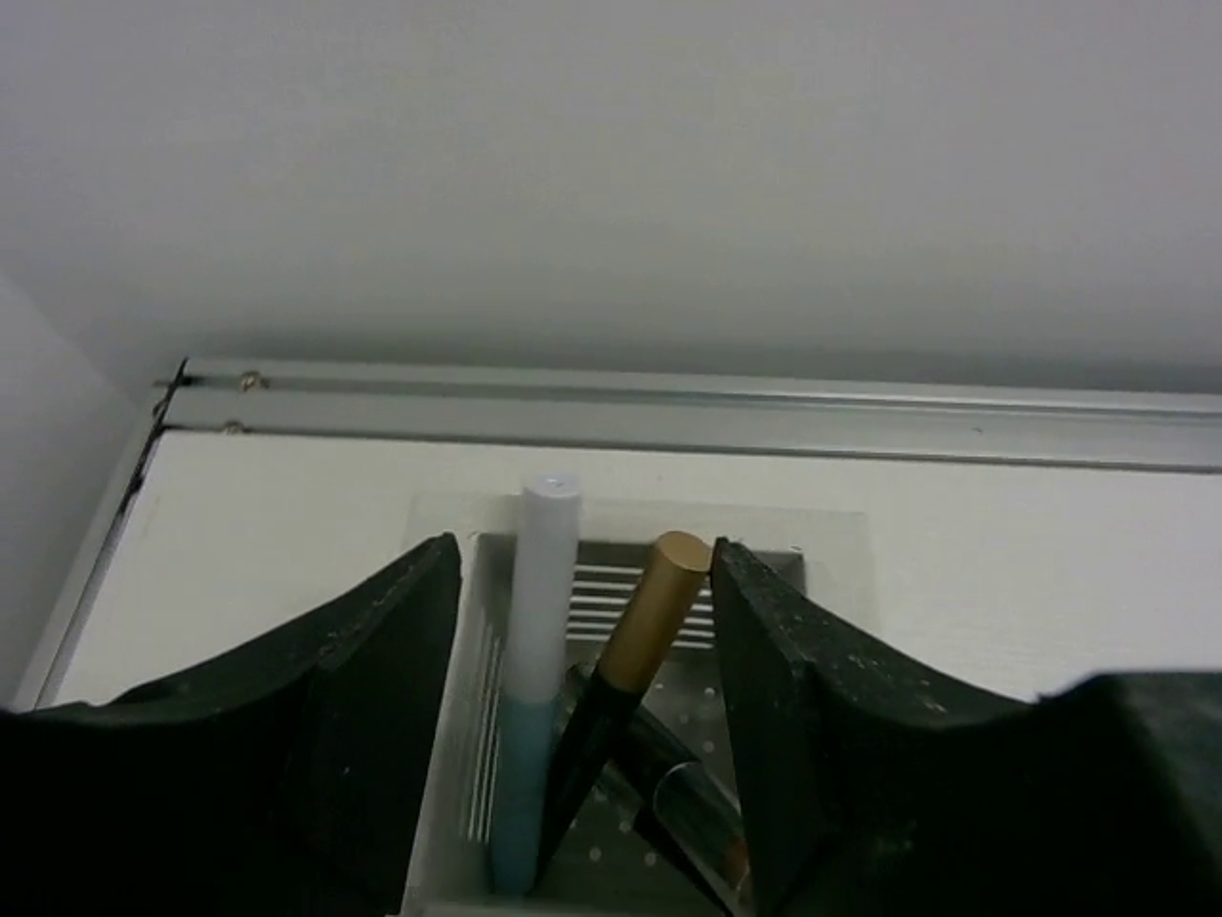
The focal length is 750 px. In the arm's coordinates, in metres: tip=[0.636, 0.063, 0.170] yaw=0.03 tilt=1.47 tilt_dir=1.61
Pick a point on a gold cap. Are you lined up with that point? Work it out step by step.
Gold cap: at (648, 619)
Where the gripper would land if lowered vertically: (590, 586)
Gap right in the image ~ 0.012 m
Gap up in the image ~ -0.007 m
Image right, in the arm's axes = (cos(yaw), sin(yaw)) = (cos(0.03), sin(0.03)) = (1.000, 0.030)
Image up, in the arm's axes = (-sin(yaw), cos(yaw)) = (-0.030, 1.000)
Move = gap right * image right + gap up * image up = 0.012 * (1.000, 0.030) + (-0.007) * (-0.030, 1.000) = (0.012, -0.007) m
Goal = tip + move = (0.636, 0.063) + (0.012, -0.007) = (0.648, 0.056) m
Distance to move = sqrt(0.012**2 + (-0.007)**2) = 0.014 m
Lined up (within 0.02 m)? 0.014 < 0.02, so yes
